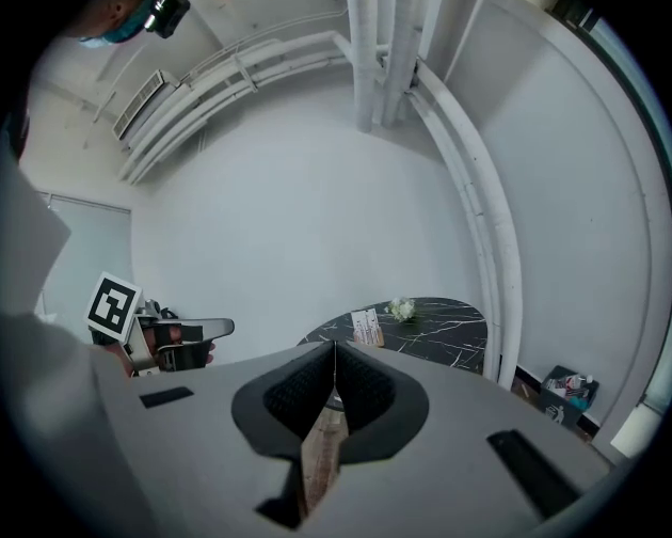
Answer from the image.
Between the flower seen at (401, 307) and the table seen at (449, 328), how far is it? 21.4 centimetres
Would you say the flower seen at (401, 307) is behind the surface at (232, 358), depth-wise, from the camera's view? no
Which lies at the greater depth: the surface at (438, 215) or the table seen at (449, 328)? the surface at (438, 215)
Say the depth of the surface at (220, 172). 116.9 centimetres
